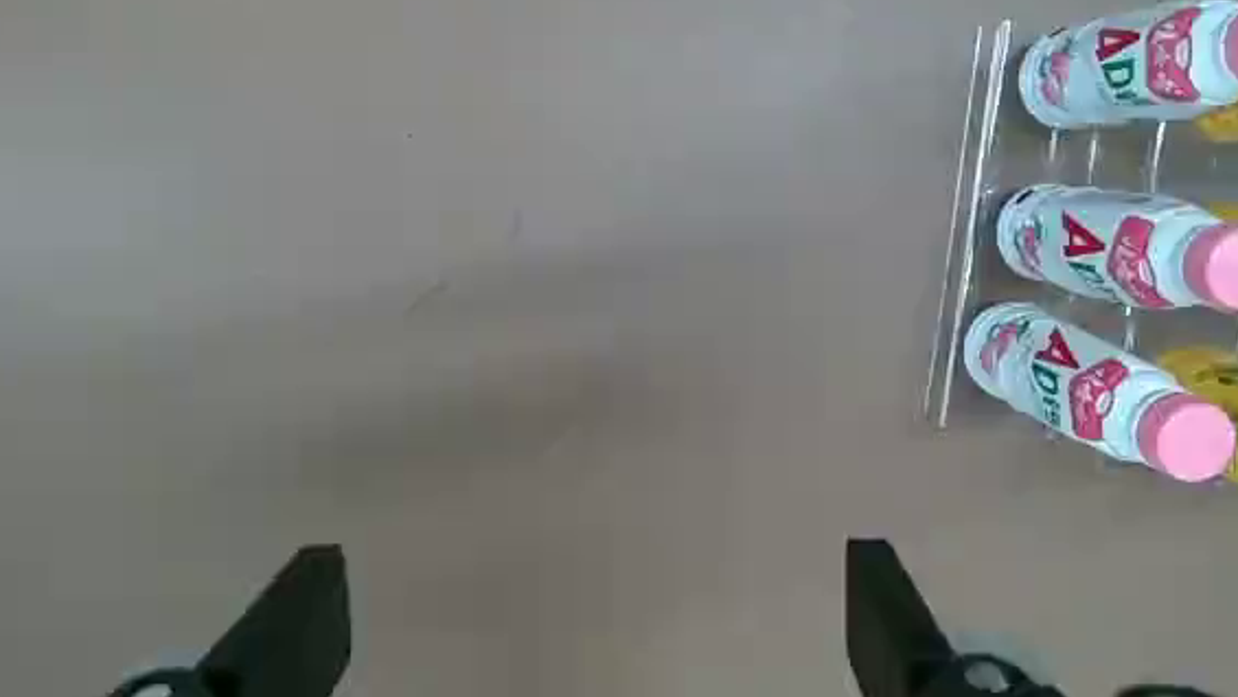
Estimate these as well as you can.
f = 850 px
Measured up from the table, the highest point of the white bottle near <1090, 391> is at 22.0 cm.
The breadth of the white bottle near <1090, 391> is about 5.0 cm.
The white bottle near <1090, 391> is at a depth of 44.0 cm.
